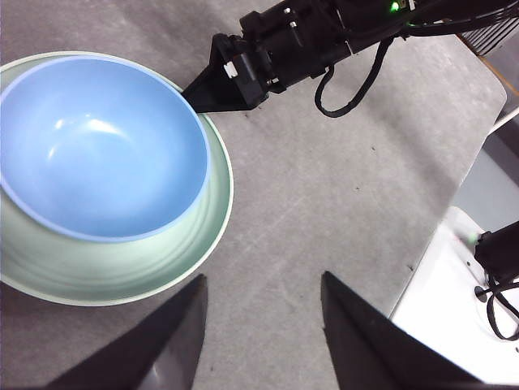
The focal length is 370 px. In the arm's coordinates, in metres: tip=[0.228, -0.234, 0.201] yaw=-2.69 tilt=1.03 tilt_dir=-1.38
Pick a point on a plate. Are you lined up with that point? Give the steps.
Plate: at (122, 272)
Going straight down, the gripper lands at: (168, 375)
Error right in the picture ≈ -0.045 m
Error up in the picture ≈ 0.055 m
Picture right, in the arm's axes = (cos(yaw), sin(yaw)) = (cos(-2.69), sin(-2.69)) = (-0.900, -0.436)
Picture up, in the arm's axes = (-sin(yaw), cos(yaw)) = (0.436, -0.900)
Move = error right × picture right + error up × picture up = -0.045 × (-0.900, -0.436) + 0.055 × (0.436, -0.900) = (0.064, -0.030) m
New position = tip + move = (0.228, -0.234) + (0.064, -0.030) = (0.292, -0.264) m
Length of the move = √(0.064² + (-0.030)²) = 0.071 m
Lined up (within 0.02 m)? 0.071 ≥ 0.02, so no
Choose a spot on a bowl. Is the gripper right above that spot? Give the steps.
Bowl: at (96, 145)
Going straight down, the gripper lands at: (168, 375)
Error right in the picture ≈ -0.085 m
Error up in the picture ≈ 0.150 m
Picture right, in the arm's axes = (cos(yaw), sin(yaw)) = (cos(-2.69), sin(-2.69)) = (-0.900, -0.436)
Picture up, in the arm's axes = (-sin(yaw), cos(yaw)) = (0.436, -0.900)
Move = error right × picture right + error up × picture up = -0.085 × (-0.900, -0.436) + 0.150 × (0.436, -0.900) = (0.142, -0.098) m
New position = tip + move = (0.228, -0.234) + (0.142, -0.098) = (0.370, -0.332) m
Length of the move = √(0.142² + (-0.098)²) = 0.173 m
Lined up (within 0.02 m)? 0.173 ≥ 0.02, so no
